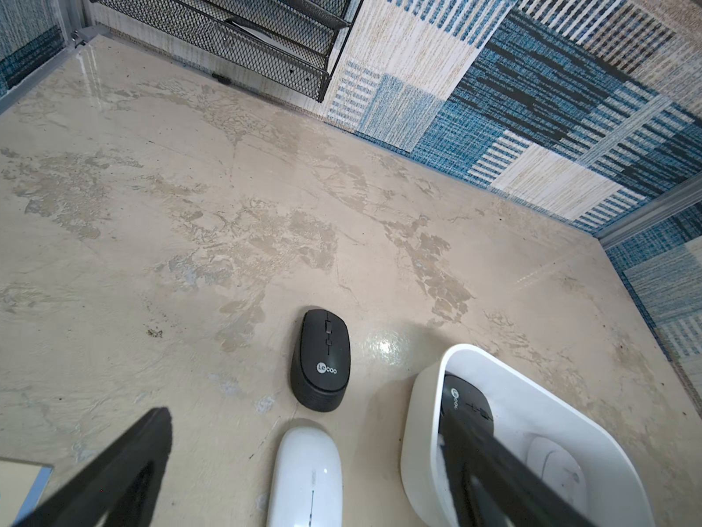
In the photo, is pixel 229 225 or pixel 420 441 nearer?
pixel 420 441

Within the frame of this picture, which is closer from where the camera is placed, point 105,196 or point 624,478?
point 105,196

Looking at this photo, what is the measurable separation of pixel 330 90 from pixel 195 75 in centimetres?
23.5

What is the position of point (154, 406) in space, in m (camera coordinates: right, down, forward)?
(-0.164, 0.111, 0.228)

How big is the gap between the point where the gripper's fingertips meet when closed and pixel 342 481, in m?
0.220

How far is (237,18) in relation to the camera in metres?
0.434

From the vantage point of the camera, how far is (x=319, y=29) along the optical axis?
0.465 m

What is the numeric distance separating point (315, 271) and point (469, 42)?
1.427 ft

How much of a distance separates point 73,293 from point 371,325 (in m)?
0.306

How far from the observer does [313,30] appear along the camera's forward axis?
1.521ft

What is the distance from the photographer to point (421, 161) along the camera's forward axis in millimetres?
656

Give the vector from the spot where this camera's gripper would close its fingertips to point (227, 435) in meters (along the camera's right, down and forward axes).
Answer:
(-0.093, 0.090, 0.149)

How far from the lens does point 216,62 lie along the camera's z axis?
0.486 meters

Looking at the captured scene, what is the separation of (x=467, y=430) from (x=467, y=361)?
0.890 ft

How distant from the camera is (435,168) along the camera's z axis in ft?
2.194

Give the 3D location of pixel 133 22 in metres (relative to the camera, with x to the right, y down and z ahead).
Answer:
(-0.362, -0.376, 0.436)

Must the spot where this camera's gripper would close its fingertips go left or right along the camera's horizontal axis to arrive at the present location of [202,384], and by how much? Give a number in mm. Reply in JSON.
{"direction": "left", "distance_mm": 121}

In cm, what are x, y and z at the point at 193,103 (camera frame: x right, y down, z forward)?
(-24.2, -23.0, 41.9)

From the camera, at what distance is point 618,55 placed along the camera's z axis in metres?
0.522

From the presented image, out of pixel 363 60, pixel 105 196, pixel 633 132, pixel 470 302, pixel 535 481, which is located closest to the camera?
pixel 535 481

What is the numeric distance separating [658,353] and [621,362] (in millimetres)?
134

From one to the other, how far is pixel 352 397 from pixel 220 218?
0.802ft

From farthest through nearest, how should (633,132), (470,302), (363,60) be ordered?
(633,132), (363,60), (470,302)

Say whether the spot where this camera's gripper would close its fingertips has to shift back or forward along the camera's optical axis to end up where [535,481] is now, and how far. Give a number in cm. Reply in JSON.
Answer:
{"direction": "back", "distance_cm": 2.3}

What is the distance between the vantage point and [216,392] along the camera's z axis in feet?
0.837

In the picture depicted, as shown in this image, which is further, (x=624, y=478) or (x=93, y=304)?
(x=624, y=478)

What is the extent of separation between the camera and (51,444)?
0.189m
